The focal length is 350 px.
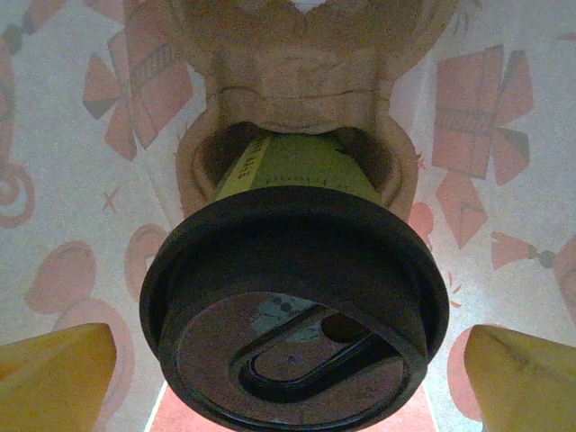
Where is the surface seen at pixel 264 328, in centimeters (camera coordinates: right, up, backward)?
(-0.5, -2.5, -7.9)

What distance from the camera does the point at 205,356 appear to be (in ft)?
0.28

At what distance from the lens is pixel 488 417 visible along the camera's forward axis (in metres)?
0.09

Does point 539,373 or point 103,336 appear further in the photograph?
point 103,336

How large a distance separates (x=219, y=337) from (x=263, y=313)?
1.4 centimetres

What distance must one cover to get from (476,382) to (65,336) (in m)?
0.10

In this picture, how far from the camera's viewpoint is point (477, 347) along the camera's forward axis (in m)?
0.09

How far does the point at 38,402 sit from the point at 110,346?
0.078 feet

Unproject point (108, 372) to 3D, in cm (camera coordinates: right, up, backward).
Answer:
(-4.6, -4.1, -9.1)

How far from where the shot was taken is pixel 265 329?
7.9 cm

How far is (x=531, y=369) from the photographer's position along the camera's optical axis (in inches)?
2.80

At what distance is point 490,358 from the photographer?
84 millimetres

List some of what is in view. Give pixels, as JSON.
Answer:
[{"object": "brown pulp holder", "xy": [297, 63]}, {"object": "takeout coffee", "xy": [297, 298]}]

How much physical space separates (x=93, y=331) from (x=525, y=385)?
98 millimetres

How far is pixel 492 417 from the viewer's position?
0.08m

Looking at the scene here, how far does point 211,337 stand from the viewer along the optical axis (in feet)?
0.27
